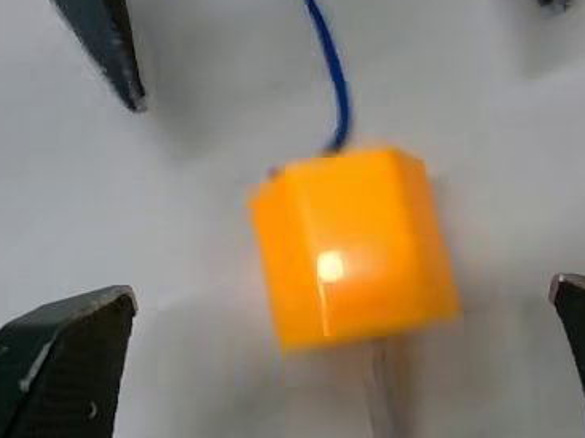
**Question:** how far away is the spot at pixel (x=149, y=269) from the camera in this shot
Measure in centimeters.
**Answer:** The spot at pixel (x=149, y=269) sits about 12.2 cm away.

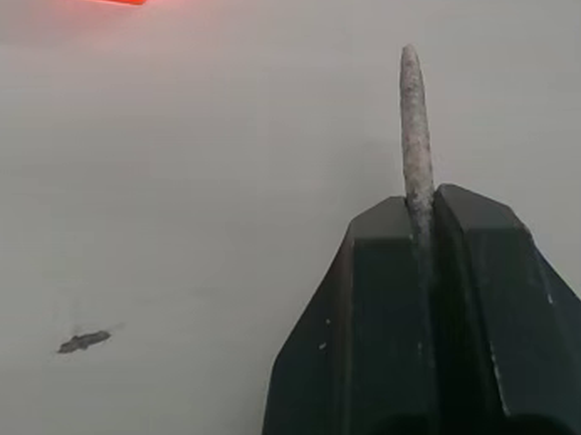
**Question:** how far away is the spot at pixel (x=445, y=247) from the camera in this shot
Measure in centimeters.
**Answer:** The spot at pixel (x=445, y=247) sits about 8.0 cm away.

